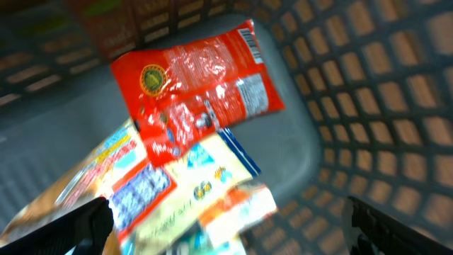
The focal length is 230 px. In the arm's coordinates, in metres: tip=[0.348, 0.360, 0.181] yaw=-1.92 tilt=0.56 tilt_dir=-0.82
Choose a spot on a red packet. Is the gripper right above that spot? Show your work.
Red packet: pixel (195, 89)
Spot straight below the gripper: (189, 167)
Error right in the image ≈ 0.004 m
Error up in the image ≈ 0.075 m
Image right, in the arm's axes = (cos(yaw), sin(yaw)) = (cos(-1.92), sin(-1.92)) = (-0.342, -0.940)
Image up, in the arm's axes = (-sin(yaw), cos(yaw)) = (0.940, -0.342)
Move = error right · image right + error up · image up = 0.004 · (-0.342, -0.940) + 0.075 · (0.940, -0.342) = (0.069, -0.029) m
Goal = tip + move = (0.348, 0.360) + (0.069, -0.029) = (0.417, 0.331) m
Distance to move = √(0.069² + (-0.029)²) = 0.075 m
Lined up (within 0.02 m)? 0.075 ≥ 0.02, so no
